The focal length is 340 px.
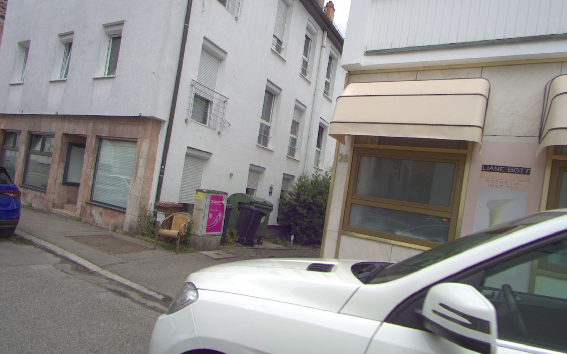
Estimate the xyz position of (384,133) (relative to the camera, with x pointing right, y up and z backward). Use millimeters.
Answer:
(1292, 532, -4296)

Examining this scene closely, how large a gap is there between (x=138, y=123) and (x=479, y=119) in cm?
738

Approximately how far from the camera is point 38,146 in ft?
36.3

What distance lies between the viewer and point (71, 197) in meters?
10.4

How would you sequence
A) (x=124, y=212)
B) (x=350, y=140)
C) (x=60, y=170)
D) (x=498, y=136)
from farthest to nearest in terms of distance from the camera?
(x=60, y=170), (x=124, y=212), (x=350, y=140), (x=498, y=136)

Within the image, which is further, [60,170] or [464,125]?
[60,170]

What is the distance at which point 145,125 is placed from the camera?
8.21 meters

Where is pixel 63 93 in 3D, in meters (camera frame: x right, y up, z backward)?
(-6.55, 2.37, -10.11)

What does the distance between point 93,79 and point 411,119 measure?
8762mm

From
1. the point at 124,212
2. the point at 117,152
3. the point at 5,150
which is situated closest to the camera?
the point at 124,212

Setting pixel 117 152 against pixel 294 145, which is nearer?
pixel 117 152

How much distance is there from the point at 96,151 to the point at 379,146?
7.77 meters

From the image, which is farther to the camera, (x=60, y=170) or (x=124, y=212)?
(x=60, y=170)

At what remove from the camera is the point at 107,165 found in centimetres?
906

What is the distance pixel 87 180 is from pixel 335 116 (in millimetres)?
7637

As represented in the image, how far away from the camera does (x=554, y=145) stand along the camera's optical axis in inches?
135

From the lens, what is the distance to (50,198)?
10.1 metres

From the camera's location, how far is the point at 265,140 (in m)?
12.9

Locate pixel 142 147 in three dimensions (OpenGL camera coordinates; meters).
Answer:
(-3.42, 0.68, -8.19)

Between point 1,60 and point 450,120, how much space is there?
1532 centimetres

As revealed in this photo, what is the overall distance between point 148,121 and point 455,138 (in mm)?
6830

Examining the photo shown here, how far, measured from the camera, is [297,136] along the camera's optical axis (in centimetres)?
1442

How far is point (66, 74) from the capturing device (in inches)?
427
